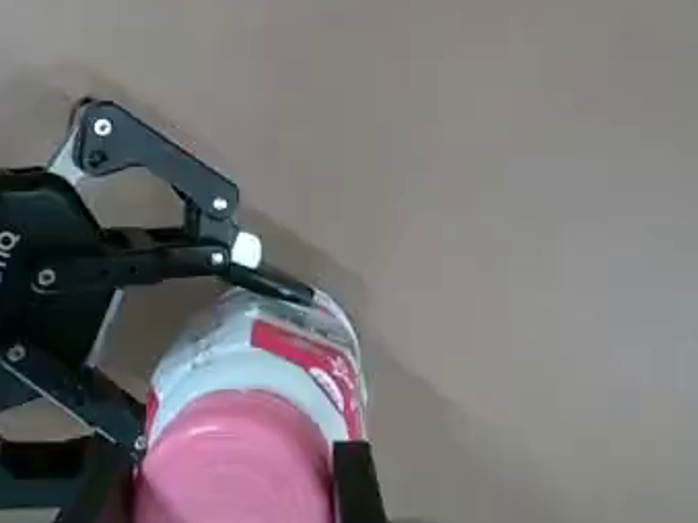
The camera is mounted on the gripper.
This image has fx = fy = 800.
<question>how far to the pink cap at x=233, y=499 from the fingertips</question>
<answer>2.0 centimeters</answer>
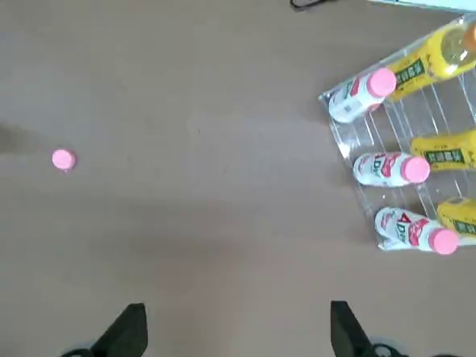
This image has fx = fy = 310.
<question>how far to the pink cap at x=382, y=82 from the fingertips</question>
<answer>40.9 centimeters</answer>
